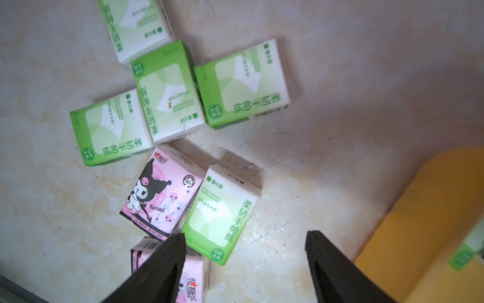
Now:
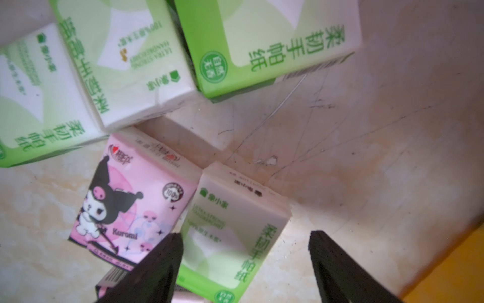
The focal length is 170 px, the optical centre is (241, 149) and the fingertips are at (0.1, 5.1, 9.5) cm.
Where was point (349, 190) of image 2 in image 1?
[302, 186]
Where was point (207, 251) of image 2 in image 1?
[208, 218]
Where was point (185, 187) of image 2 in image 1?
[196, 178]
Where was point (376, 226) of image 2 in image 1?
[323, 213]
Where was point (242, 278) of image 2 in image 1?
[229, 239]
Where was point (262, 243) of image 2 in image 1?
[242, 212]
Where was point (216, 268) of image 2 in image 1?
[213, 230]
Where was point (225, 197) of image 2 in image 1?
[222, 182]
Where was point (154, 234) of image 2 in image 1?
[174, 209]
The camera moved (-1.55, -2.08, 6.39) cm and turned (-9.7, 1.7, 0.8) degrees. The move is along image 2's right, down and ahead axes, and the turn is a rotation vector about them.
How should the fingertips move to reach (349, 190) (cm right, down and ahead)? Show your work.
Match in image 1: (302, 186)
Lens distortion: small
With the camera's turn undone = (302, 186) rotated by (9.7, -1.7, -0.8) degrees = (295, 156)
Disparity in x = 295 - 349 = -54 px
Pixels from centre = 295 - 241 = 54 px
Depth = (focal length * move right - pixels from centre * move ahead) / disparity = (170 * (-1.55) - 54 * 6.39) / (-54) = (-263.5 - 345.06) / (-54) = -608.56 / (-54) = 11.3 cm
Right of the camera ~ 7.2 cm
Down from the camera ~ 2.5 cm
Offset = (right, down, depth) - fingertips = (7.2, 2.5, 11.3) - (0.1, 5.1, 9.5) = (7.1, -2.6, 1.8) cm
Between the fingers? no
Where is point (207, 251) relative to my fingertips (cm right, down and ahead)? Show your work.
Match in image 1: (208, 218)
Lens distortion: small
With the camera's turn undone = (208, 218) rotated by (9.7, -1.7, -0.8) degrees = (205, 187)
Disparity in y = 187 - 251 = -64 px
Pixels from centre = 187 - 149 = 38 px
Depth = (focal length * move down - pixels from centre * move ahead) / disparity = (170 * (-2.08) - 38 * 6.39) / (-64) = (-353.6 - 242.82) / (-64) = -596.42 / (-64) = 9.3 cm
Right of the camera ~ -1.9 cm
Down from the camera ~ 5.2 cm
Offset = (right, down, depth) - fingertips = (-1.9, 5.2, 9.3) - (0.1, 5.1, 9.5) = (-2.0, 0.1, -0.2) cm
Between the fingers? yes
